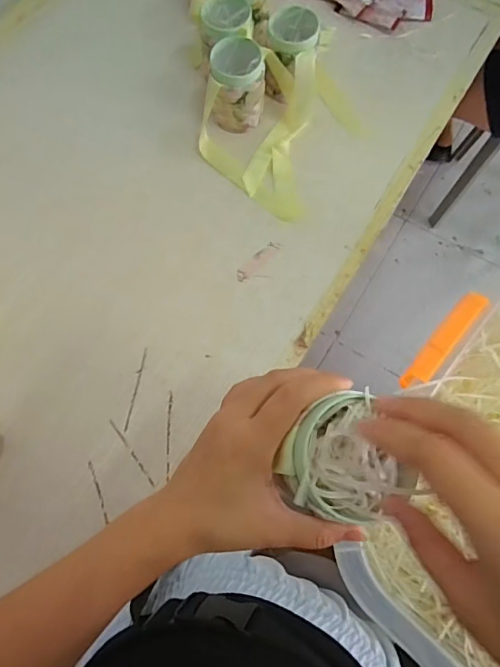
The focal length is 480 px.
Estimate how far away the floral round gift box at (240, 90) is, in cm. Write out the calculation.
Edge pixels: (236, 35), (236, 133)
Physical size ≈ 13.3 cm
Size in pixels = 133 − 35 = 98 px
Depth = focal length × physical size ÷ size in pixels = 480 × 13.3 ÷ 98 = 65.1 cm
